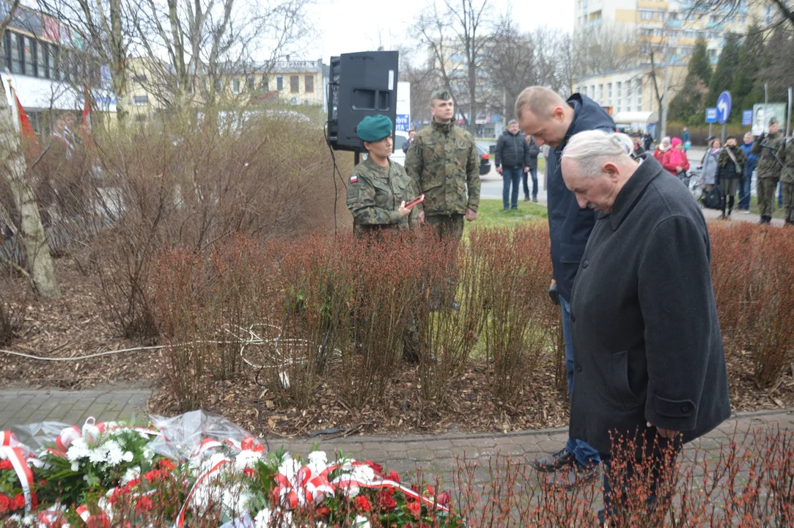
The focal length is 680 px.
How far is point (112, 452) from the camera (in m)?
2.703
